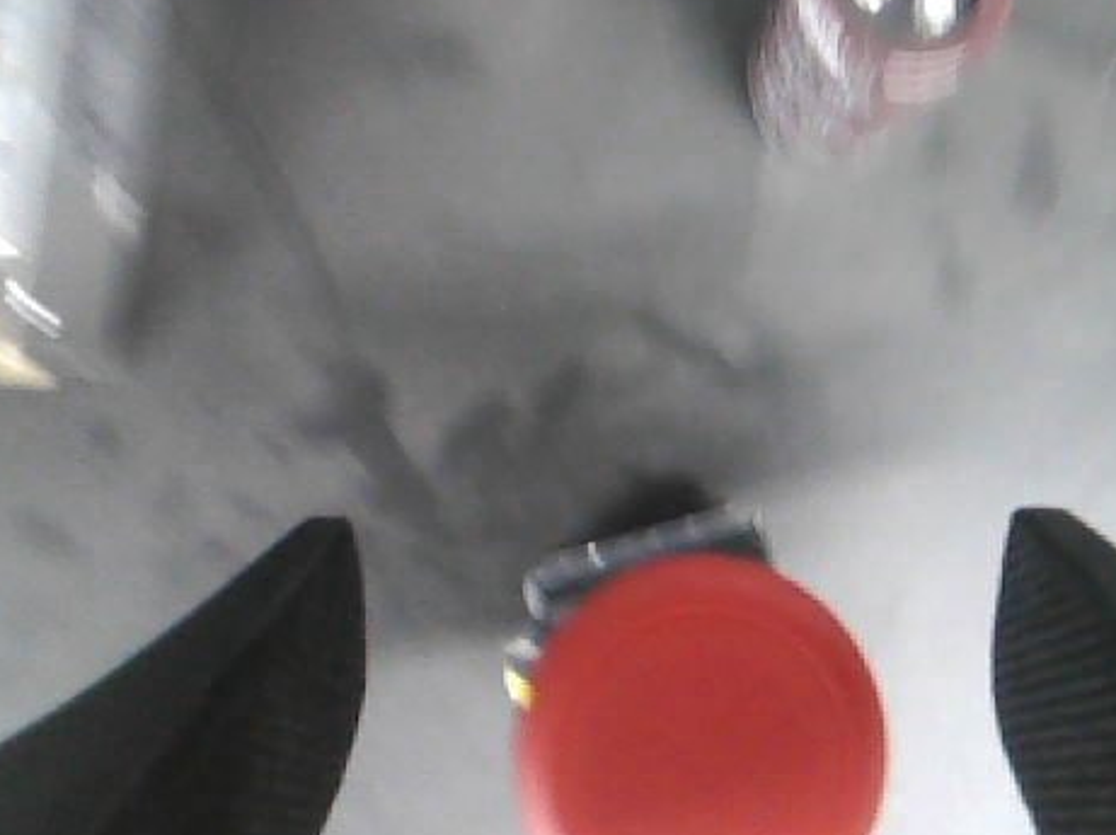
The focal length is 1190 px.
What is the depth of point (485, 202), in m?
0.211
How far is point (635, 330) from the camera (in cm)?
21.1
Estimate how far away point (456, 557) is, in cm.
20.4
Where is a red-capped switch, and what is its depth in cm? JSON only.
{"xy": [695, 761], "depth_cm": 12.9}
